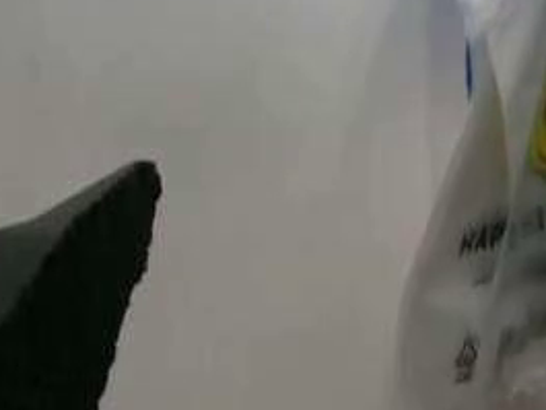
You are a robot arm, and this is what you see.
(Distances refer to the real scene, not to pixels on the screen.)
Straight-line distance, pixel x=11, y=73 to pixel x=305, y=196: 0.211 meters.
Straight-line distance, pixel x=495, y=227 to pixel x=369, y=19: 0.142 meters.
Straight-line distance, pixel x=285, y=143 to pixel x=518, y=81: 0.177 meters.
Of the two, pixel x=285, y=143 and pixel x=518, y=81, the one nearest the camera is pixel x=518, y=81.
The range from the camera to pixel x=369, y=19 is 0.463 meters.
Pixel x=437, y=320 has a depth from the camera of 0.454 meters.
The distance between the camera and pixel x=11, y=73 comes out to 0.480 meters.
The distance between the camera and pixel x=495, y=227 comes out to 0.462 meters.
